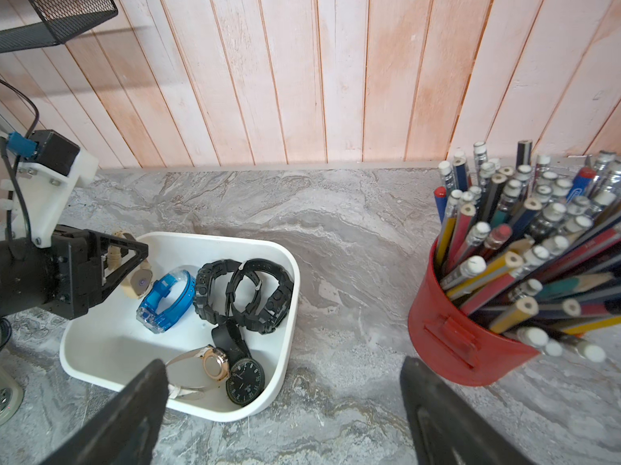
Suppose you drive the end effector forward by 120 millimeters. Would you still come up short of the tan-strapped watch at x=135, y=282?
yes

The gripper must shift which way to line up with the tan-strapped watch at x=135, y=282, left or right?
That's left.

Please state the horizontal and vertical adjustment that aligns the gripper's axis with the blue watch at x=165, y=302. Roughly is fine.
Move the gripper 163 millimeters left and 159 millimeters down.

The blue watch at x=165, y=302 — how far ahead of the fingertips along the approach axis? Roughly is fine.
I'd say 209 millimeters.

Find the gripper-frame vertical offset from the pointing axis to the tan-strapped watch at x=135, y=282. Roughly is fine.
Shift 125 millimeters down.

